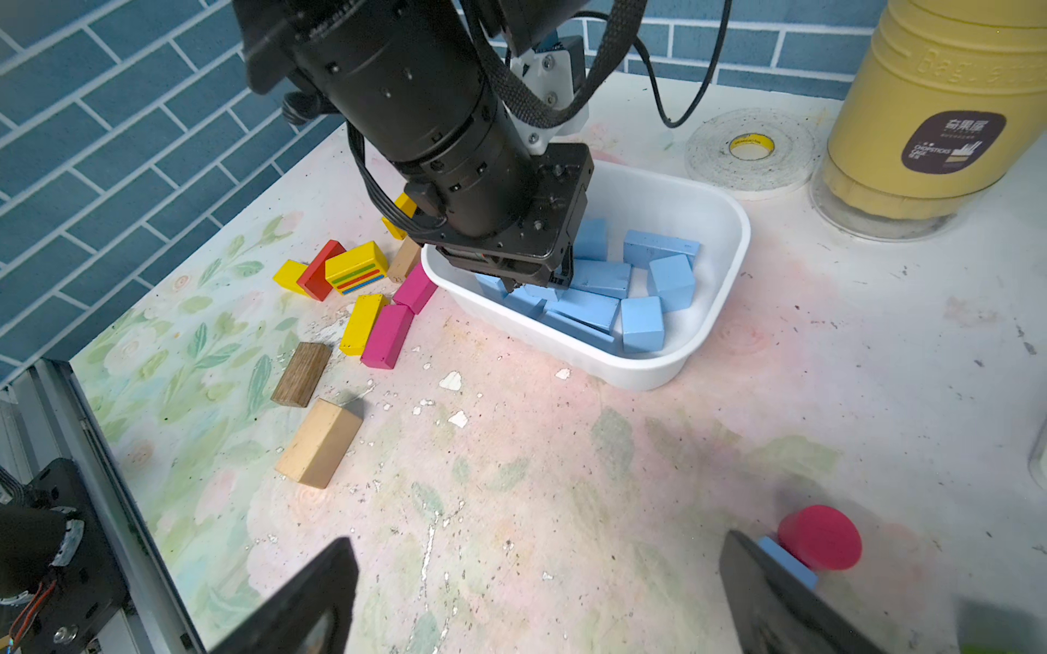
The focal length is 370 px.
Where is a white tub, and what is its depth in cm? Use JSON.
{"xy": [645, 200], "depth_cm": 32.6}
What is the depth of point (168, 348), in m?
0.444
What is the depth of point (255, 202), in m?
0.568
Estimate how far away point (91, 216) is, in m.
0.480
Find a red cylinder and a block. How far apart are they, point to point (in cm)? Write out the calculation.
Red cylinder: pixel (819, 537), depth ~ 19.8 cm
Block: pixel (311, 459), depth ~ 29.1 cm
Gap in the image plane ~ 32.9 cm
Depth gap = 29.1 - 19.8 = 9.3 cm
Straight-line distance = sqrt(gap in the image plane**2 + depth gap**2) = sqrt(32.9**2 + 9.3**2) = 34.2 cm
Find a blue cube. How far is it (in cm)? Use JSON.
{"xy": [671, 278], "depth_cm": 29.4}
